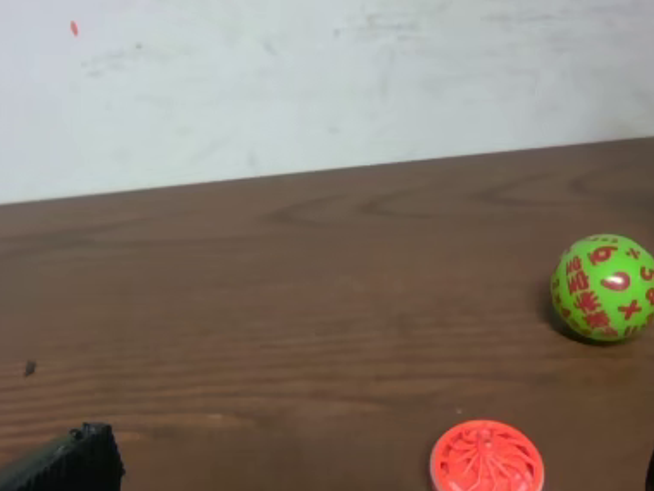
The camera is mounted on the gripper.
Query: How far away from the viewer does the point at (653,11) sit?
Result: 20.8 inches
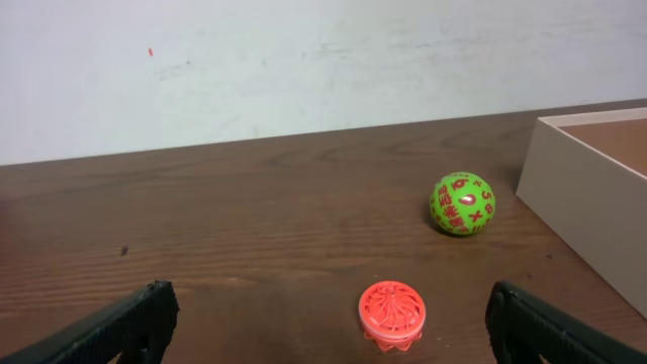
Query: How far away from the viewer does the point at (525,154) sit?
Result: 19.7 inches
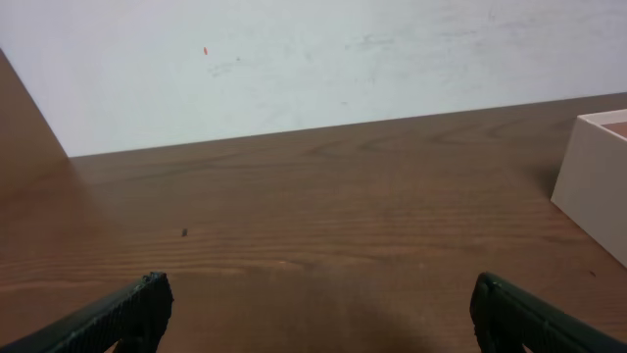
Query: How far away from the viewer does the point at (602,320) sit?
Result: 9.5 inches
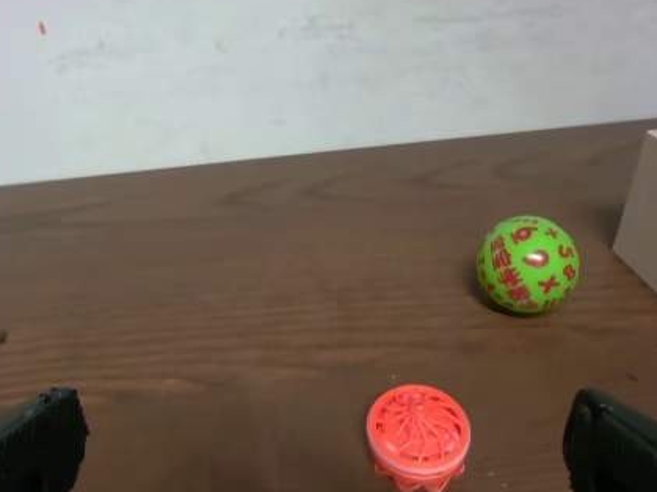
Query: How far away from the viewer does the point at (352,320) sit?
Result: 14.4 inches
